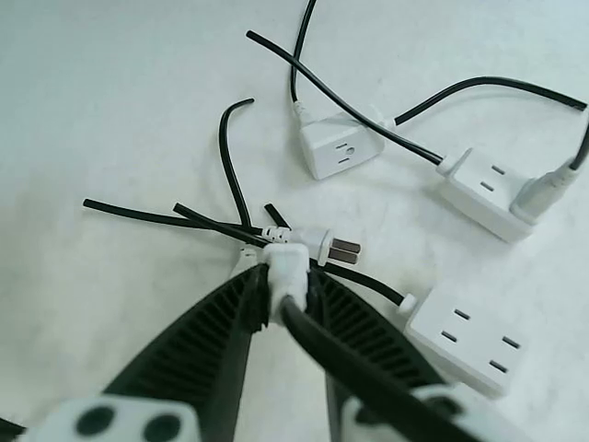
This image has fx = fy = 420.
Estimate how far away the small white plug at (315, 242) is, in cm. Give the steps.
Actual size ~ 4.3 cm
Edge pixels: (284, 227), (356, 263)
Size in pixels = sqrt((356 - 284)**2 + (263 - 227)**2) = 80 px
Distance = focal length * actual size / size in pixels = 420 * 4.3 / 80 = 22.6 cm
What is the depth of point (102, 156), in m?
0.31
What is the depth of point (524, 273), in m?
0.21
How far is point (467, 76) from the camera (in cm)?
27.6
